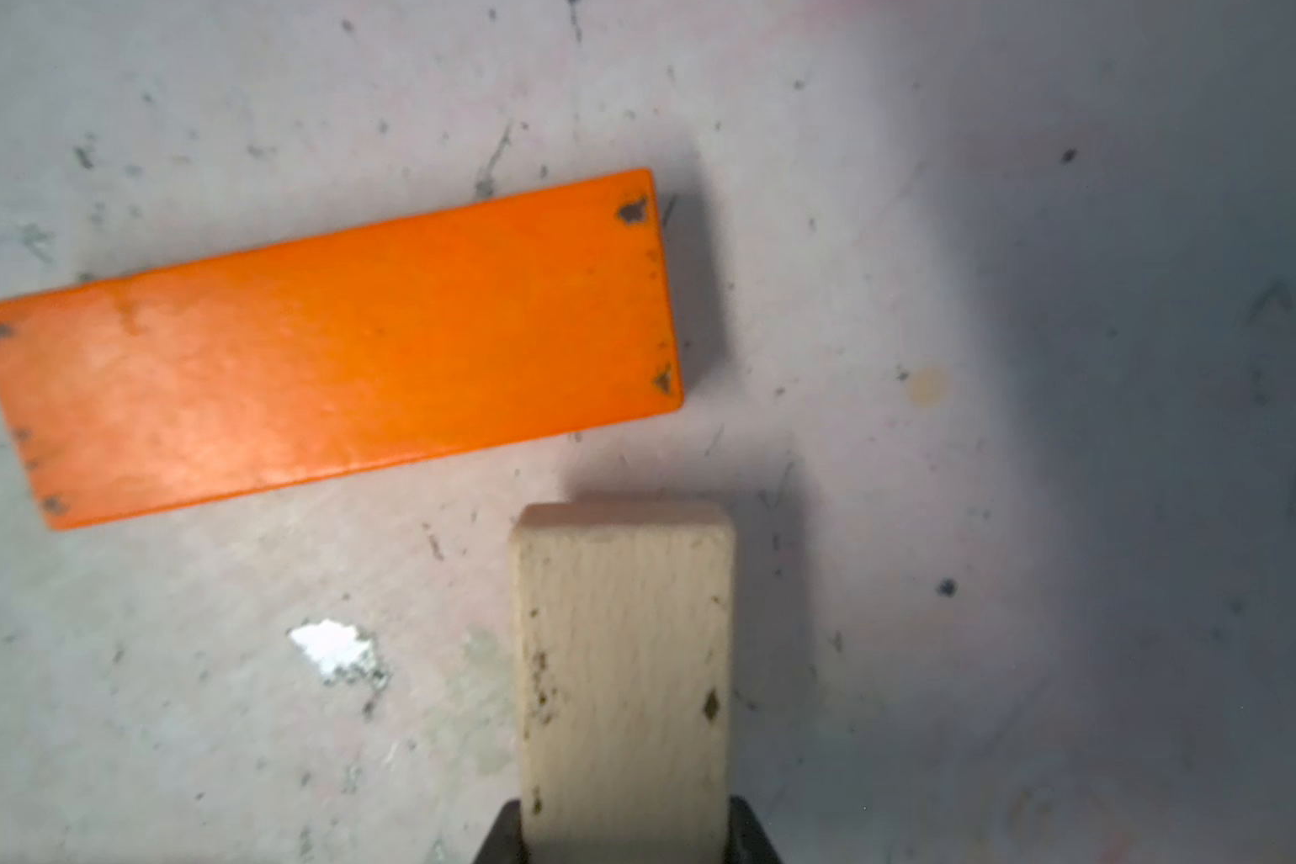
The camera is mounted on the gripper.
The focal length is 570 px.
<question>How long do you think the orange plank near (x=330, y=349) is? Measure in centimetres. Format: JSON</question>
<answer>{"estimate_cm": 9.0}</answer>
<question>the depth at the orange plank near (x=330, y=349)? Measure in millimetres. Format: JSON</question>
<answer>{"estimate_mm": 75}</answer>
